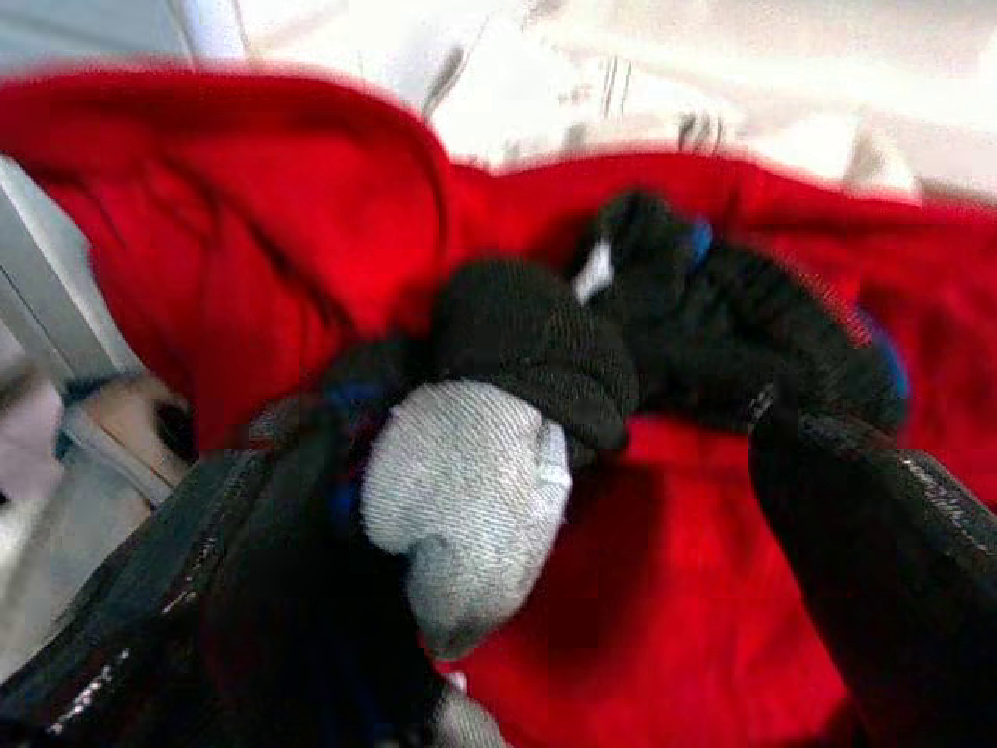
<question>Which side of centre would the red garment @ (204, 234) appear on in a copy of this photo wrongly mirrored left-to-right once, right or left?</question>
<answer>right</answer>
<question>If x were measured rightward from the left edge, which of the red garment @ (204, 234) and the image centre would have the higher x, the centre or the object?</question>
<answer>the centre</answer>
